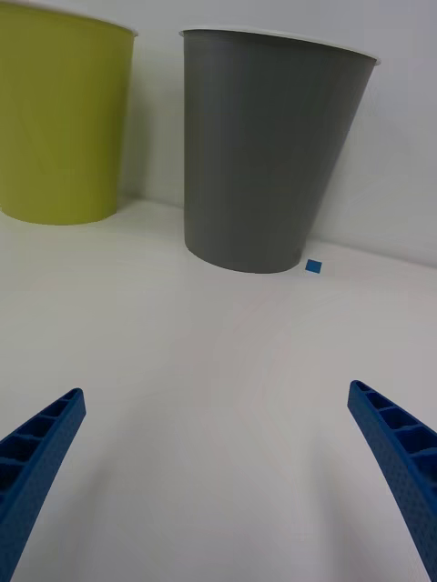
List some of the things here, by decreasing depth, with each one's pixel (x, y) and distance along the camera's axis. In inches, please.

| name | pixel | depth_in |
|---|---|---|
| small blue square | [313, 265] | 18.2 |
| yellow-green bucket | [65, 77] | 14.7 |
| gray bucket | [269, 117] | 12.7 |

